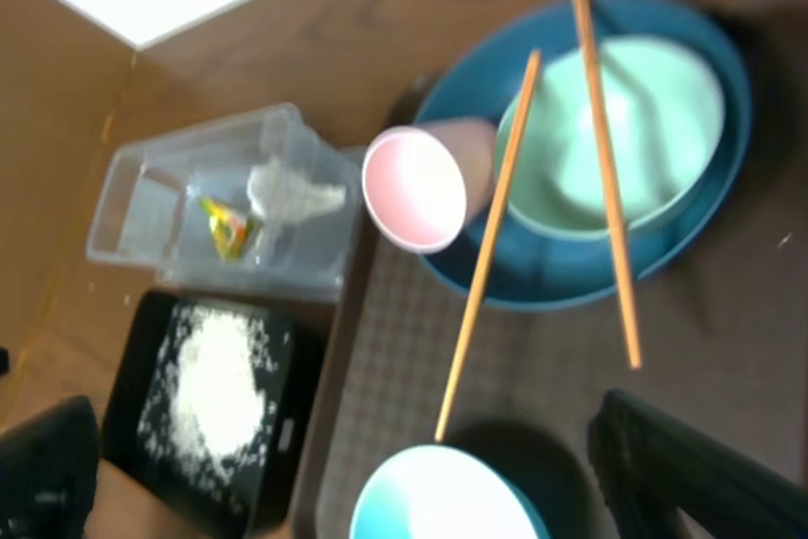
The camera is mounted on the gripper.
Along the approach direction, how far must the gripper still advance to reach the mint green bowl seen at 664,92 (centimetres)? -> about 23.3 centimeters
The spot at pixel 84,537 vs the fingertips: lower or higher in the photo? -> lower
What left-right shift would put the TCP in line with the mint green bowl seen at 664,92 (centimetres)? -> right: 18.5 centimeters
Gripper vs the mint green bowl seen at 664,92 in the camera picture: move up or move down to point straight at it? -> up
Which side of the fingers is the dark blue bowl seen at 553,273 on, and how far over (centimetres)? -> right: 13.6 centimeters
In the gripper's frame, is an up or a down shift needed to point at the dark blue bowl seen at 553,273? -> down
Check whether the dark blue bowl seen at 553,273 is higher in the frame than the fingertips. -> yes
